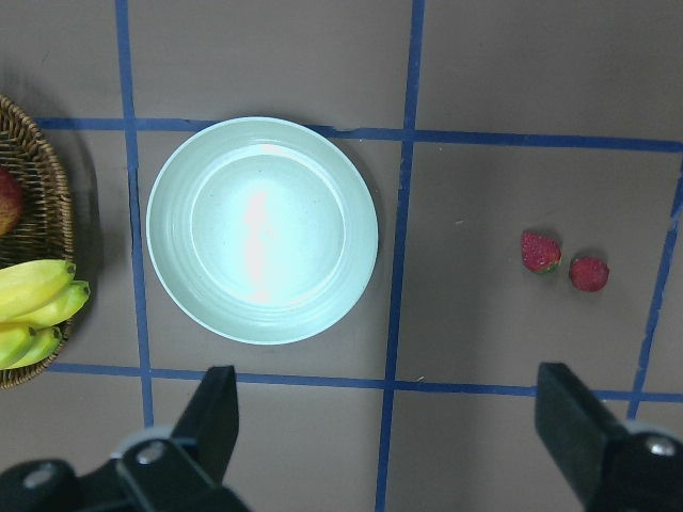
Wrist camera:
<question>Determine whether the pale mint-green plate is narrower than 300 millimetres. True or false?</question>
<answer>True</answer>
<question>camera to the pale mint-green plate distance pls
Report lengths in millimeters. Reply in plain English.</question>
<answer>Close to 434 millimetres.</answer>
